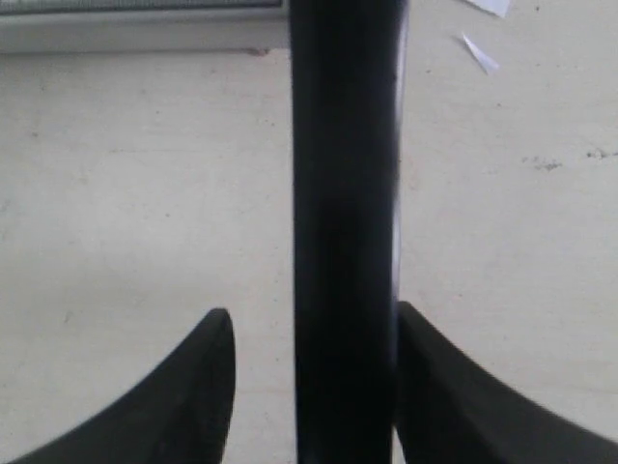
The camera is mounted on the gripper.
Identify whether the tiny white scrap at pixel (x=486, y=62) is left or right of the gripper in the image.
right
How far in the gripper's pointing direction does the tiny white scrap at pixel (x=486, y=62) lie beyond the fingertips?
1.9 in
